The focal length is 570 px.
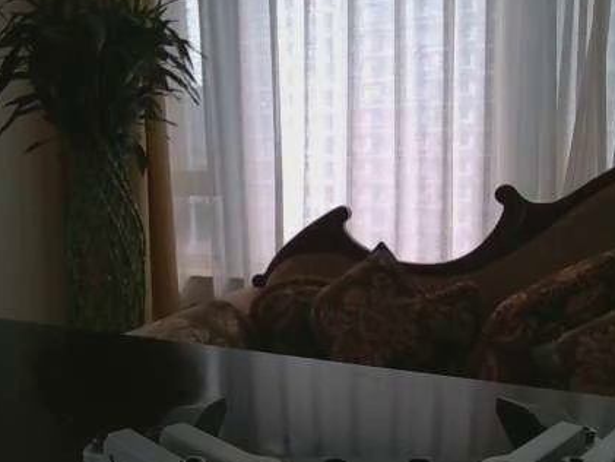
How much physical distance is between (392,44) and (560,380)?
1616 mm

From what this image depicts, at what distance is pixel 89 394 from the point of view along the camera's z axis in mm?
613

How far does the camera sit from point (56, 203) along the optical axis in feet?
9.82

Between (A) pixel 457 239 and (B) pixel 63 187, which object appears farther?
(B) pixel 63 187

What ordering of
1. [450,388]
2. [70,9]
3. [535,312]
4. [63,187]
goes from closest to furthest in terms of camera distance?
[450,388] < [535,312] < [70,9] < [63,187]

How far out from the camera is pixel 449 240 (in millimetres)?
2410

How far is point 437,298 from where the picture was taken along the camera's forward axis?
165.8cm

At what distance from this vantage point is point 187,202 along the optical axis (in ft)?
9.64

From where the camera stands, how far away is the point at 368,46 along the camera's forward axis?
8.108ft

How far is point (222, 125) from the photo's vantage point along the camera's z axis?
9.193ft

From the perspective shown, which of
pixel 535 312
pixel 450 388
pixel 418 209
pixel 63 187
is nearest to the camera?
pixel 450 388

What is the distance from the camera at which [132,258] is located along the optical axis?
229.5cm

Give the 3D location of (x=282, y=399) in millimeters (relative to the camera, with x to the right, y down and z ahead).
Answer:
(-25, 174, 580)

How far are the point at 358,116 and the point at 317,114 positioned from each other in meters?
0.19

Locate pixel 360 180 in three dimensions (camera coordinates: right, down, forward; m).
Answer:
(0.234, -0.220, 2.549)

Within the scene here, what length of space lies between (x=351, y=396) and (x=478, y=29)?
6.731 feet

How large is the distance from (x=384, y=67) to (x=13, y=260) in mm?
1951

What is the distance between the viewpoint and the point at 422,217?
96.55 inches

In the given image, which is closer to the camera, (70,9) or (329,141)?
(70,9)

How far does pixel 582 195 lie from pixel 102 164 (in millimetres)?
1671

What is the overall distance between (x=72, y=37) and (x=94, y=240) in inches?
29.21

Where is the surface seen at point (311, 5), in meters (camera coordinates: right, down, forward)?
(0.022, -0.971, 2.550)

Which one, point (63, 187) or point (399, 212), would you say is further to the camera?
point (63, 187)
